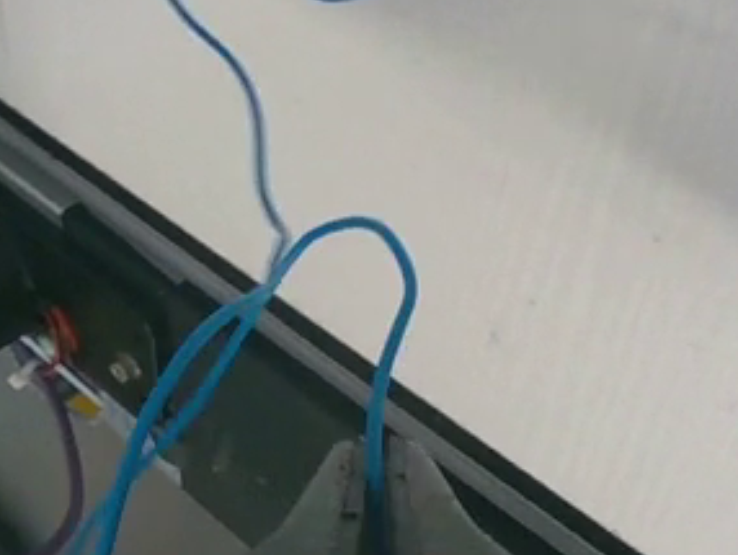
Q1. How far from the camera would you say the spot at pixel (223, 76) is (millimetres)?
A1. Looks like 300 mm.

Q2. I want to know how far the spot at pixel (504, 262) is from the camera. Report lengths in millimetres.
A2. 259 mm or so.

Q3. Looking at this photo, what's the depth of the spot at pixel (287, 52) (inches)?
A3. About 10.8 in from the camera.

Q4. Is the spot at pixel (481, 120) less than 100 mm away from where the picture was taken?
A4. no

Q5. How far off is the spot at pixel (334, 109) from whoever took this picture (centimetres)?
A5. Approximately 27.4 cm.

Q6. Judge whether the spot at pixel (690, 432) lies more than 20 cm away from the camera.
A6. yes

